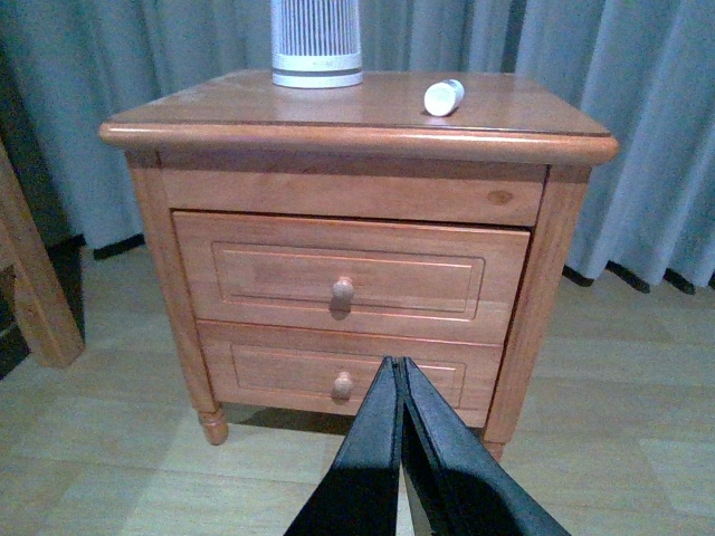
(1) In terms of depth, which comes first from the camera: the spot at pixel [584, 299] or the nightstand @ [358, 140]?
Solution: The nightstand @ [358, 140] sits closer.
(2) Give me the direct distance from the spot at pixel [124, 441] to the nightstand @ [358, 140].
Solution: Estimated: 62.0 centimetres.
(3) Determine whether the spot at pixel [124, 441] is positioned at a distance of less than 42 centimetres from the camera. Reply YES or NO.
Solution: NO
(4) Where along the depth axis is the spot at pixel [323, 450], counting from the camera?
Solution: The camera is 68.9 centimetres from the spot at pixel [323, 450].
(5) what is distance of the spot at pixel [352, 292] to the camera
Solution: It's about 49.5 centimetres away.
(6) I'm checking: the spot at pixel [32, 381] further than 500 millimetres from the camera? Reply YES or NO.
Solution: YES
